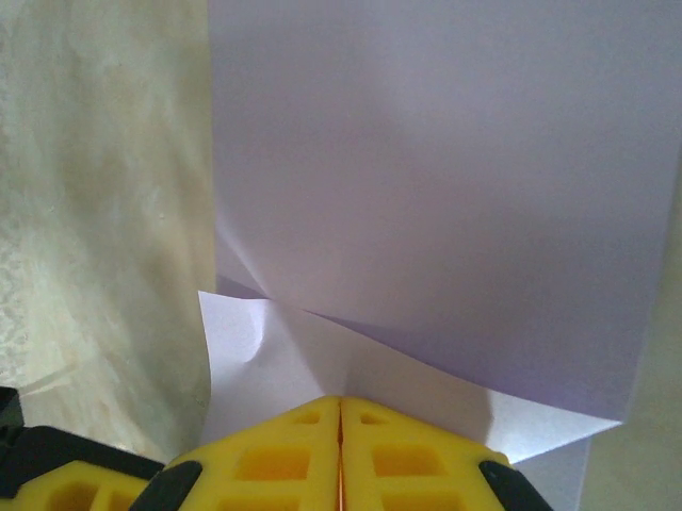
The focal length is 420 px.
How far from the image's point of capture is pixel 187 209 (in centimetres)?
12.9

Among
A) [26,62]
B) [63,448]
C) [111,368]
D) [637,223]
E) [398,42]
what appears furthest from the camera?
[26,62]

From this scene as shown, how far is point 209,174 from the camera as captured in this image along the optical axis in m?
0.120

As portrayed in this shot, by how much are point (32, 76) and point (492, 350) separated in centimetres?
24.7

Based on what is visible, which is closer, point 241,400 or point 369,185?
point 369,185

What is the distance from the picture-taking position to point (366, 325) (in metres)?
0.089

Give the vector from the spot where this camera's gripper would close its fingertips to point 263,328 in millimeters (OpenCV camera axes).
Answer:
(-21, -17, 18)

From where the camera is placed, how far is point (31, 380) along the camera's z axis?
0.264m

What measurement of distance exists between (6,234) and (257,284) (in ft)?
0.819

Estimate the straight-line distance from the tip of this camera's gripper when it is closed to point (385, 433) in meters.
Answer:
0.023

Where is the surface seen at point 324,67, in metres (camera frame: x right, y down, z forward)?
(-0.004, -0.041, 0.089)

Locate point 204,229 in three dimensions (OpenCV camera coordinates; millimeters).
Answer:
(-41, -9, 124)

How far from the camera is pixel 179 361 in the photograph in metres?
0.141

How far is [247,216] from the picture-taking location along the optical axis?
0.363 ft

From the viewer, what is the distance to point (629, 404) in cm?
6.0

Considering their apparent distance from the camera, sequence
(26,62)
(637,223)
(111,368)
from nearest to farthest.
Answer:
(637,223) < (111,368) < (26,62)

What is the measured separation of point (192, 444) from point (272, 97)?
0.379ft

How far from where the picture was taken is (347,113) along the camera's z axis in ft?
0.284

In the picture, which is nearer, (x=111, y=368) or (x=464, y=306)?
(x=464, y=306)

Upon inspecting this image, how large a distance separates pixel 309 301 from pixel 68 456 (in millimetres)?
74

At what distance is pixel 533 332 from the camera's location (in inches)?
2.67

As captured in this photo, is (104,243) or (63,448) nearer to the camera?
(63,448)

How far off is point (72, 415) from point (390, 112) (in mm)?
234

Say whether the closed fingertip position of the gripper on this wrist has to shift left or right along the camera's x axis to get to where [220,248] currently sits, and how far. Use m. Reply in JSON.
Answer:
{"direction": "left", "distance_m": 0.035}

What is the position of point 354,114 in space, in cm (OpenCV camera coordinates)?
(0.3, -3.0, 8.6)

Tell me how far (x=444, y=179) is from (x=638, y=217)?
0.098 ft

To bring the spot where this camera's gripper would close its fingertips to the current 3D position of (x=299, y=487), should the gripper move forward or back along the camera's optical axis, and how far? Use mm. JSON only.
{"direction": "back", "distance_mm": 35}
